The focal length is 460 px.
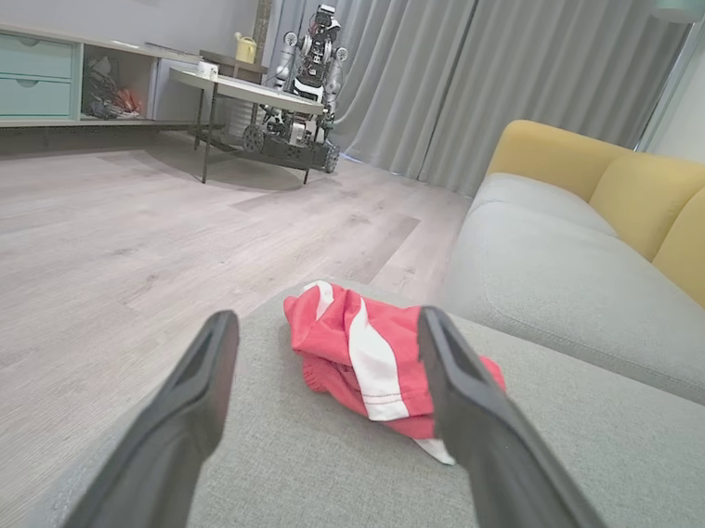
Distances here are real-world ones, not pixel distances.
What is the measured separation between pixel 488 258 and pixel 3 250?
1227 mm

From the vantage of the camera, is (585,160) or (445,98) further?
(445,98)

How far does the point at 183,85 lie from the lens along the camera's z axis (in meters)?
2.528

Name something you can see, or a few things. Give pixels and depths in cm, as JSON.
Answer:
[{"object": "garment", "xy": [372, 366], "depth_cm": 33.7}]

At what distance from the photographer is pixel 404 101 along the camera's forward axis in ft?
12.862

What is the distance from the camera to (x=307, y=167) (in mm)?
2910

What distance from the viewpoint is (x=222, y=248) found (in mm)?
1530

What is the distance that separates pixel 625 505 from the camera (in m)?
0.334

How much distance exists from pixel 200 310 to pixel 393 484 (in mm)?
938

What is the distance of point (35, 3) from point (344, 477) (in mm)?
2545

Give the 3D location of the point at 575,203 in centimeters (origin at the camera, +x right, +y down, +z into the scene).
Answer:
(106.8, -28.9, 225.1)

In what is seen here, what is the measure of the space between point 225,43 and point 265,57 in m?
0.323

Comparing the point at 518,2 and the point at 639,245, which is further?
the point at 518,2

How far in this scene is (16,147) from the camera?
6.308ft

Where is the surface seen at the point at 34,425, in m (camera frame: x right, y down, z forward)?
(-0.517, 0.263, 0.689)

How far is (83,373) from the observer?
82.9 centimetres

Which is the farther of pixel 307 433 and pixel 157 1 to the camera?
pixel 157 1

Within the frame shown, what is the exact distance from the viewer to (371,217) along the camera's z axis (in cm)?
244.4
